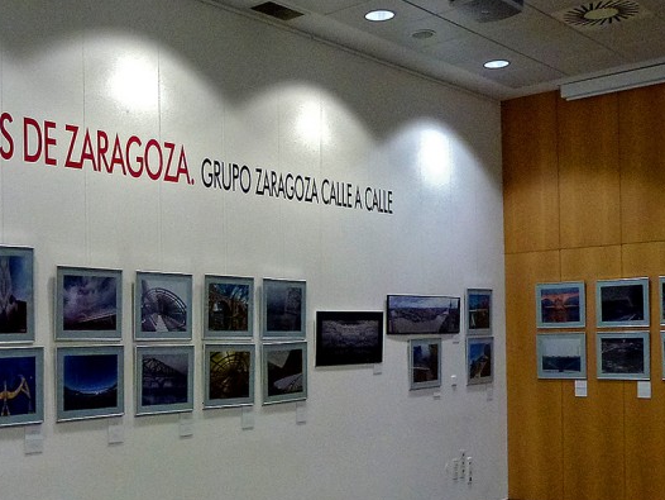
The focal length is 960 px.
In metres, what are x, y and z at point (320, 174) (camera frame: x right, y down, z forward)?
(-0.13, -0.75, 9.57)

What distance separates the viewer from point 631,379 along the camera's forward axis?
11.4 metres

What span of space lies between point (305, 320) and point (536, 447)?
4.36 meters

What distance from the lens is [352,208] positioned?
9967 millimetres

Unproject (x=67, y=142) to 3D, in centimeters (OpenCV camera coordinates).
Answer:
(-200, -81, 713)

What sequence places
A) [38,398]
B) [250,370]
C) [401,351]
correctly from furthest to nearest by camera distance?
[401,351], [250,370], [38,398]

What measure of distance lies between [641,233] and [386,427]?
12.6 feet

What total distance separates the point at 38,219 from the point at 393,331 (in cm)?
462

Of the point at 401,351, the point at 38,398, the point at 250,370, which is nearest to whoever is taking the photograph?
the point at 38,398

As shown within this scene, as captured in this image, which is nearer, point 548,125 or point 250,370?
point 250,370

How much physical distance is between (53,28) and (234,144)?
205cm

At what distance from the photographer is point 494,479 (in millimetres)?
11970

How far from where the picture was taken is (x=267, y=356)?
865 cm

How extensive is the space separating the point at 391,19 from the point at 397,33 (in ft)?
1.50

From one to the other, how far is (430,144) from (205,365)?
14.7 feet

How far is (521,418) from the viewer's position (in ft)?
40.1

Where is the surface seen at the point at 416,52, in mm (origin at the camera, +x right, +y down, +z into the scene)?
(873, -2081, 10383)

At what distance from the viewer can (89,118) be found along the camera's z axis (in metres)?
7.31

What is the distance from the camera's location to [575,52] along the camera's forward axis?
10.6 m

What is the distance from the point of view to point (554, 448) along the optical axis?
11940 millimetres

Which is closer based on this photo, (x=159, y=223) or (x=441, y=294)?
(x=159, y=223)

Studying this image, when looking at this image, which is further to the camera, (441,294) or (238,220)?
(441,294)

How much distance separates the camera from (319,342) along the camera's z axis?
9312 millimetres
